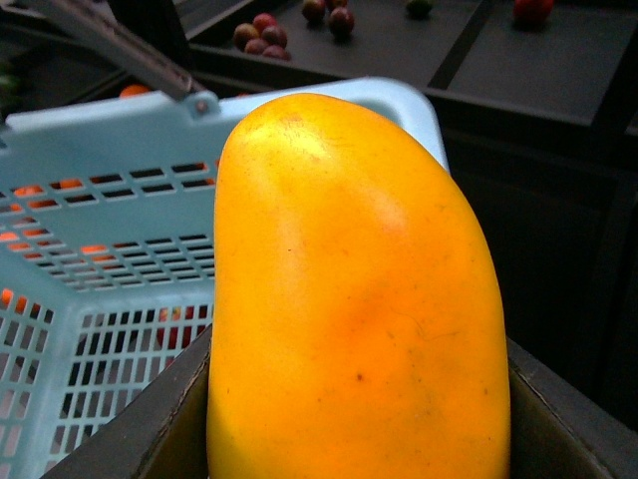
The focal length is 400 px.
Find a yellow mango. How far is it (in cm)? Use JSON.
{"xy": [360, 354], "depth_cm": 6.4}
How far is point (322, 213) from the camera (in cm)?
6.8
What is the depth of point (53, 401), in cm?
35.1
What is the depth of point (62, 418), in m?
0.347
